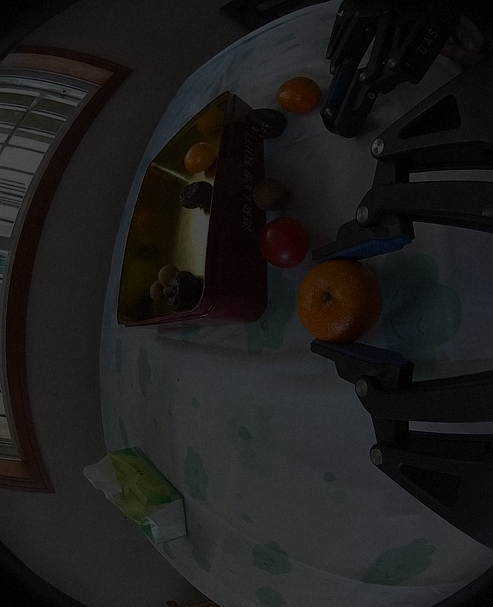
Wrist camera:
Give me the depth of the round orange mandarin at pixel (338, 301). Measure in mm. 94
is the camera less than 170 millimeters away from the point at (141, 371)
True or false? False.
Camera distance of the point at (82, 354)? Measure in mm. 500
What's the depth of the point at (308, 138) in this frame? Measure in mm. 155
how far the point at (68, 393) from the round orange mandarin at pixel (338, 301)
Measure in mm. 716
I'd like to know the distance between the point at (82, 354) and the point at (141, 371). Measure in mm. 394
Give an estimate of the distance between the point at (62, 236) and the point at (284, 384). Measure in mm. 667
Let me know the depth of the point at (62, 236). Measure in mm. 449
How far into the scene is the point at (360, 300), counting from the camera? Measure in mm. 91
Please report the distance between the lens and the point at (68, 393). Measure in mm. 455
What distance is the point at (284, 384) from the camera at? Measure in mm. 141
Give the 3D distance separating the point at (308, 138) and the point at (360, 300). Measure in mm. 149
